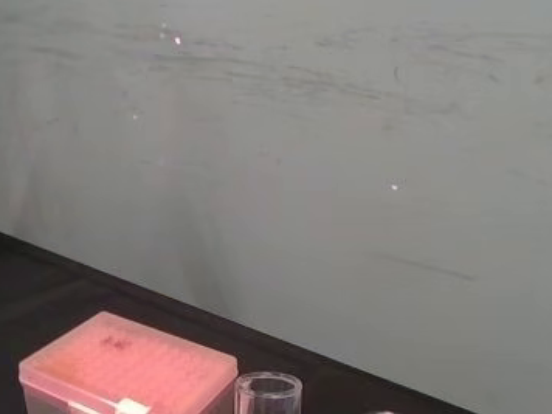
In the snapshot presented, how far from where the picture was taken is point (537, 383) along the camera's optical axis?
70.0cm

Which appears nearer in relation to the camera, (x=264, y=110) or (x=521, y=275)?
(x=521, y=275)

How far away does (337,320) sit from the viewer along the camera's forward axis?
827 mm

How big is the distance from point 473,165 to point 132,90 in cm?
49.2

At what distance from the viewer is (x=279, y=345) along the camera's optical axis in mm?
506

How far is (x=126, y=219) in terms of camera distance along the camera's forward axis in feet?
3.255

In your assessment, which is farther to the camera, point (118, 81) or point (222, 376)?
point (118, 81)

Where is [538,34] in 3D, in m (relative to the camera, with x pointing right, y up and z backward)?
(0.247, 0.160, -0.610)

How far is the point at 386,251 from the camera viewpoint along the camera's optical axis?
75.8 centimetres

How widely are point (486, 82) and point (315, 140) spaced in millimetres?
208

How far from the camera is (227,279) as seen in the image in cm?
91.3

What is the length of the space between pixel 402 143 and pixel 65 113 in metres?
0.563

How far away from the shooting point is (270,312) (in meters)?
0.886

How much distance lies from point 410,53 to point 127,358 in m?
0.459

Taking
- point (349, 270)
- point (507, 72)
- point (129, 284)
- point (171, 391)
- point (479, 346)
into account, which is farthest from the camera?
point (349, 270)

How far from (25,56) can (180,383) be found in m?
0.810

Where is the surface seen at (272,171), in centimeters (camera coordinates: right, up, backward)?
(-0.6, 4.5, -81.2)

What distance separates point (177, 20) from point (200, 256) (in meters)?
0.335

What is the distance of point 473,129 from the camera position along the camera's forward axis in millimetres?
664

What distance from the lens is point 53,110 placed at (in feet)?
3.291

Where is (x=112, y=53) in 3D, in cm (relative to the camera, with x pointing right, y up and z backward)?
(-23.8, 22.1, -90.0)

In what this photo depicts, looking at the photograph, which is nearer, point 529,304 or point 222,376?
point 222,376

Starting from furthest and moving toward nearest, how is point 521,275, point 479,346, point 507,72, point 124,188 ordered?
point 124,188
point 479,346
point 521,275
point 507,72
